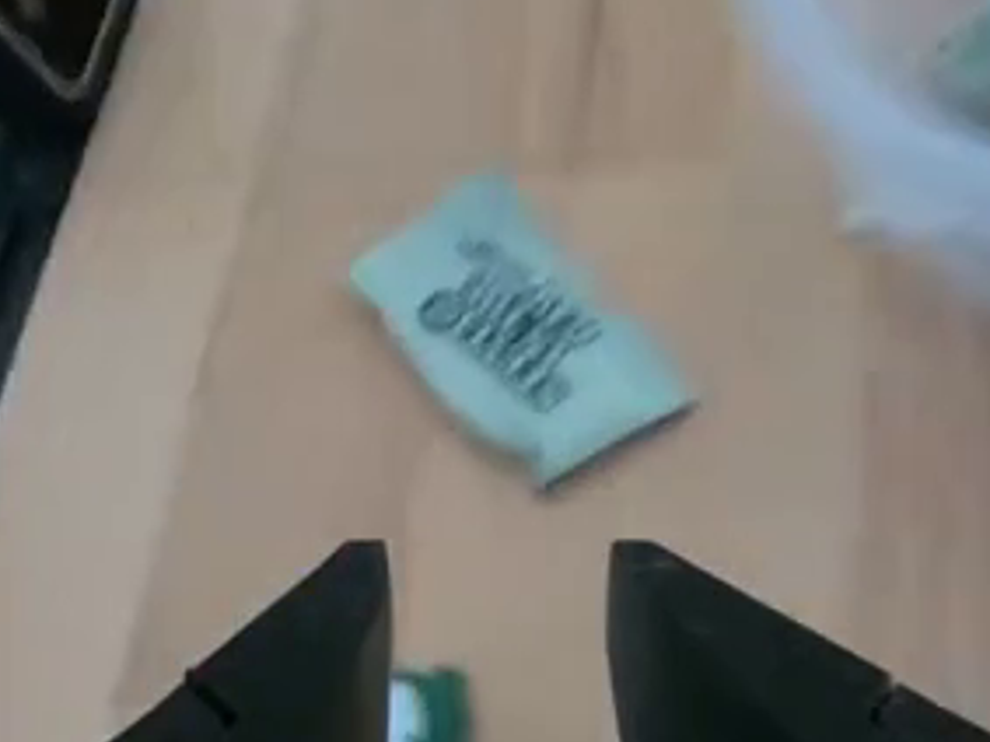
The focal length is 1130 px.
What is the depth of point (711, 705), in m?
0.079
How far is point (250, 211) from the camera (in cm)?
22.9
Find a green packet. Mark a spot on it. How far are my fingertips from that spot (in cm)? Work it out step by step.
Where the fingertips would meet: at (494, 587), depth ~ 10.9 cm
Green packet: at (543, 369), depth ~ 18.7 cm
Ahead = object depth - fingertip depth = 18.7 - 10.9 = 7.8 cm
Right of the fingertips ~ 1.6 cm
Down from the fingertips ~ -2.3 cm
Total distance = sqrt(ahead**2 + right**2 + down**2) = sqrt(7.8**2 + 1.6**2 + (-2.3)**2) = 8.3 cm
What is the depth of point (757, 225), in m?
0.187
